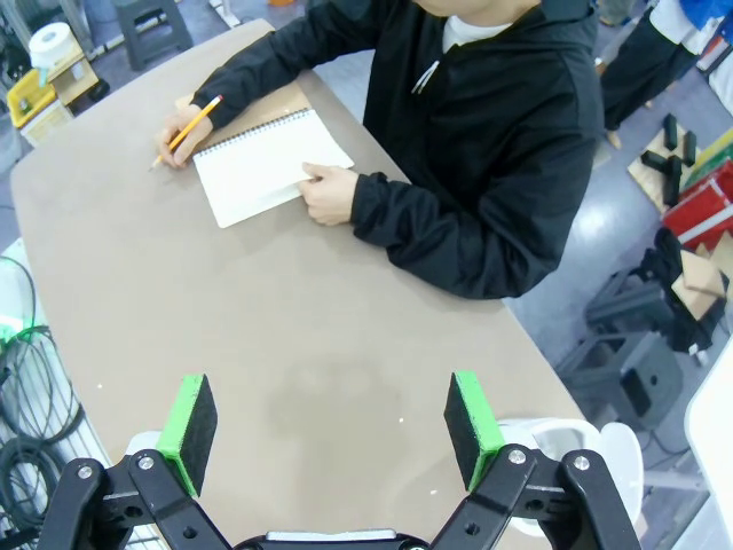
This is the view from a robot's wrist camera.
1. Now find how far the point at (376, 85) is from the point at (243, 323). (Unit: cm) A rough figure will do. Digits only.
44
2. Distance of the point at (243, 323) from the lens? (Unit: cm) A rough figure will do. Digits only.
54
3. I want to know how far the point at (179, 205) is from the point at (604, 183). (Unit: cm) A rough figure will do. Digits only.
186
